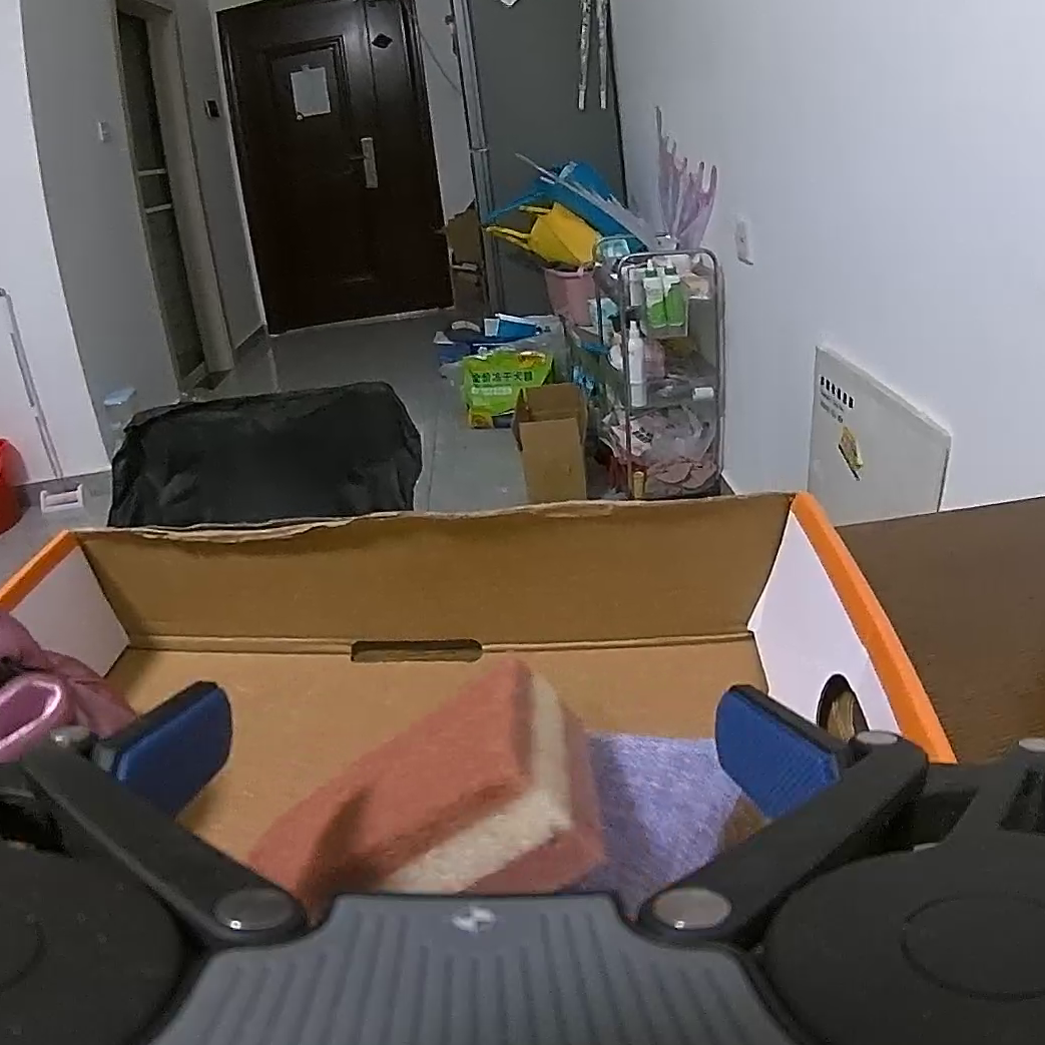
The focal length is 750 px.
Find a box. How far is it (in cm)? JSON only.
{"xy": [549, 418], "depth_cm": 194.6}
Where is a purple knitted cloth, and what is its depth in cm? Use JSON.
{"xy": [665, 793], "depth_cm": 19.3}
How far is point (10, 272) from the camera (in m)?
2.140
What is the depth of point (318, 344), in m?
4.223
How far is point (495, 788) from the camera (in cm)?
13.8
